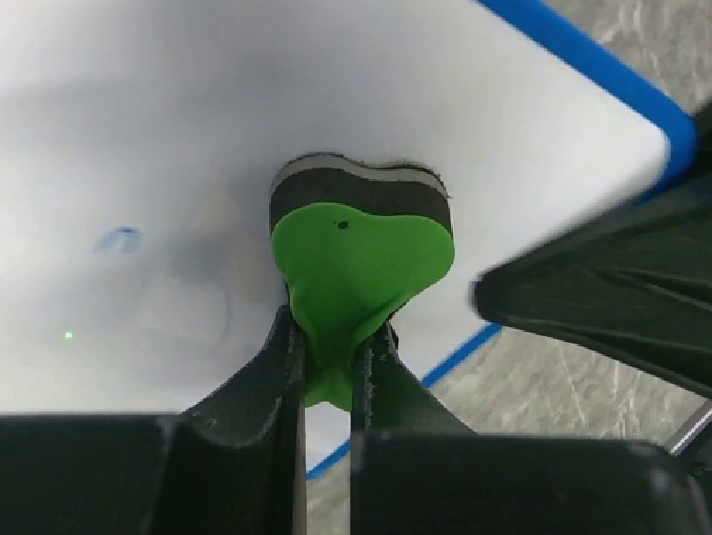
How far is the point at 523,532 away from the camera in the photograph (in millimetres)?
33

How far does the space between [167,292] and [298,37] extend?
71 millimetres

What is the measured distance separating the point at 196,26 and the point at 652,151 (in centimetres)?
10.1

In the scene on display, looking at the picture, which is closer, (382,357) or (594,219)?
(382,357)

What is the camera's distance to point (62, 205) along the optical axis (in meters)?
0.114

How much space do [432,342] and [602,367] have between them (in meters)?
0.268

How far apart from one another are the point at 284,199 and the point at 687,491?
0.087m

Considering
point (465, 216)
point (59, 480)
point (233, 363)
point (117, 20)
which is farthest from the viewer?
point (233, 363)

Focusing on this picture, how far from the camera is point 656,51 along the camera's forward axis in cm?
36.0

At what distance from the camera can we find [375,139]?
113 mm

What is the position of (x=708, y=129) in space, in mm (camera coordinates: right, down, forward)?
(85, -33, 130)

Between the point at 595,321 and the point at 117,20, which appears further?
the point at 595,321

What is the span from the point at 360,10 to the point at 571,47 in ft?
0.135

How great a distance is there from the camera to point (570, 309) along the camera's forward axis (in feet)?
0.475

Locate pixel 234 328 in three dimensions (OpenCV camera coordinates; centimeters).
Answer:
(-3.3, 1.6, 14.9)

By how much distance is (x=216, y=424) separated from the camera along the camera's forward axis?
7.5 cm

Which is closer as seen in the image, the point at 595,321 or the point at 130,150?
the point at 130,150

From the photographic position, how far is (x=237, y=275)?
0.136 m

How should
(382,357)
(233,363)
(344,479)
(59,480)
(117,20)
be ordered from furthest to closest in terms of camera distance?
(344,479)
(233,363)
(382,357)
(117,20)
(59,480)

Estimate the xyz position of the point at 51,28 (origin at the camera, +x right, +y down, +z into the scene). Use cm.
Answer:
(-5.0, -4.0, 9.1)

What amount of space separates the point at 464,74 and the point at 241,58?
0.042m

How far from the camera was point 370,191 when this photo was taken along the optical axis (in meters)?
0.109

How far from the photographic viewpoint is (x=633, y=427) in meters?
0.418
